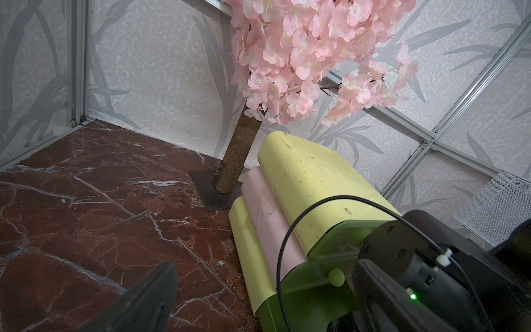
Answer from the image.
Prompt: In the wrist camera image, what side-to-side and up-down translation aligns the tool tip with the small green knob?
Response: 10.8 cm right, 17.8 cm down.

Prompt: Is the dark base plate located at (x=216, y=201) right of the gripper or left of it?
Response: Left.

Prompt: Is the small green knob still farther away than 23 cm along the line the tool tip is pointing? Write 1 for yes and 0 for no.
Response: 0

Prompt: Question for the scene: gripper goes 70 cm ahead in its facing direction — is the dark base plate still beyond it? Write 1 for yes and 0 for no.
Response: 0

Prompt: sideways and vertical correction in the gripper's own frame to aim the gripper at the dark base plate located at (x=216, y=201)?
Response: 11.9 cm left, 19.6 cm down.

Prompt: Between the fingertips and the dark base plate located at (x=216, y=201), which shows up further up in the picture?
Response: The dark base plate located at (x=216, y=201).

